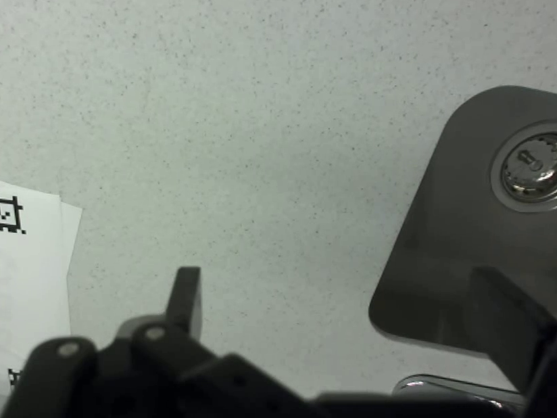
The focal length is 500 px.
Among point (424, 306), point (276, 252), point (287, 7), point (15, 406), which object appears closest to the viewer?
point (15, 406)

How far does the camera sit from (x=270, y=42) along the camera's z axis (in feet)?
1.215

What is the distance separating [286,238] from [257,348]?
14.3 centimetres

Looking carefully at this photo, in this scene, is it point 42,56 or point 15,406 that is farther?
point 42,56

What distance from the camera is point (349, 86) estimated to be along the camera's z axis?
0.387 m

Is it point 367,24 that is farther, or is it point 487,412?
point 367,24

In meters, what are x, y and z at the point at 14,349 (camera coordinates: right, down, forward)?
(-0.294, 0.157, 0.527)

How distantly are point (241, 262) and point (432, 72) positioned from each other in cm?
23.2

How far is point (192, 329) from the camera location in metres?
0.131

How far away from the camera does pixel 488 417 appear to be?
0.308 ft

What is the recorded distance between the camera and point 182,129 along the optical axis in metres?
0.404

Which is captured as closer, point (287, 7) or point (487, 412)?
point (487, 412)

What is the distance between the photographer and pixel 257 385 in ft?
0.295

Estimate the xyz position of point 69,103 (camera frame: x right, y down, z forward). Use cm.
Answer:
(-17.0, -8.5, 39.1)

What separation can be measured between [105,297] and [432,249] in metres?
0.400

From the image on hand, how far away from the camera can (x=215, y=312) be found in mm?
503

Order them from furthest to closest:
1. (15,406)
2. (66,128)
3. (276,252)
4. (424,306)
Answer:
(424,306) > (276,252) > (66,128) > (15,406)

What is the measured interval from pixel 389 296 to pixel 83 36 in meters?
0.423

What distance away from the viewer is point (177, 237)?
458 mm

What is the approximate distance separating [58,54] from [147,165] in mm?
110

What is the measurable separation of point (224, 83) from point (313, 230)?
15.5 cm

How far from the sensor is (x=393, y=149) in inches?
16.30

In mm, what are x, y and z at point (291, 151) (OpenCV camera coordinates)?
(10, -48, 415)
